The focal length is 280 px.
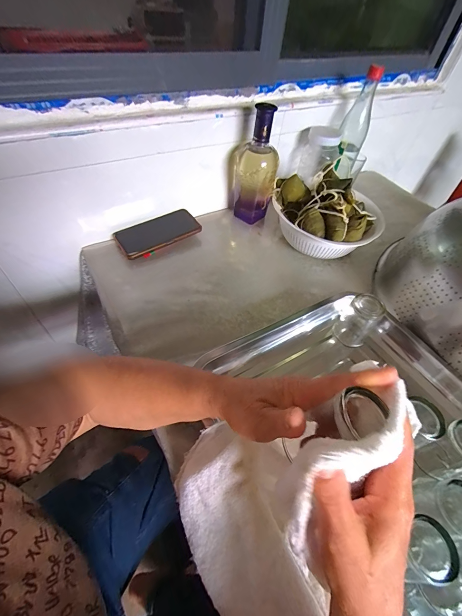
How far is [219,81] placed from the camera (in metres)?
0.485

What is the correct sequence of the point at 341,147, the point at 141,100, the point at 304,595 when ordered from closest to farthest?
the point at 304,595 < the point at 141,100 < the point at 341,147

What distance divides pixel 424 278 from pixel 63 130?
0.580 m

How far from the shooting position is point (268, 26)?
466 millimetres

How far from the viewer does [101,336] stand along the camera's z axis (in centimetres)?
65.6

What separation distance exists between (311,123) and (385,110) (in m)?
0.265

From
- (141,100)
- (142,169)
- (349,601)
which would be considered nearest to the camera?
(349,601)

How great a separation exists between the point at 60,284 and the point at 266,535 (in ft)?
1.813

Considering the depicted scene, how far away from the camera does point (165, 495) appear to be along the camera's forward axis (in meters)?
0.553

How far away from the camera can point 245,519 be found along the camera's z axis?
270 millimetres

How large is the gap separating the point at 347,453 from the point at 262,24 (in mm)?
629

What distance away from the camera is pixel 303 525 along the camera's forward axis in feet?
0.614

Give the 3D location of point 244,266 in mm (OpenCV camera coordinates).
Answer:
(26, -84, 562)

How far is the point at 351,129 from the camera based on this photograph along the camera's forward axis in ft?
2.104

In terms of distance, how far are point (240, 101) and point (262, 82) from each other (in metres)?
0.055

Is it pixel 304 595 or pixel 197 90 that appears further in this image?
pixel 197 90

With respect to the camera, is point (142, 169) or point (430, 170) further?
point (430, 170)

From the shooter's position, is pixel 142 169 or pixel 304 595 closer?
pixel 304 595

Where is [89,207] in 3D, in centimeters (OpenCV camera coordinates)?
(-25.9, -18.3, 51.0)

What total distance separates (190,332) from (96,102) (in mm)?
369

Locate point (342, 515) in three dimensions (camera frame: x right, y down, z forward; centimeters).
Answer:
(6.7, 12.6, 16.9)

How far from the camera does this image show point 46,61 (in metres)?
0.347

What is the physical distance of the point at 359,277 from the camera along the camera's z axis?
0.560 meters
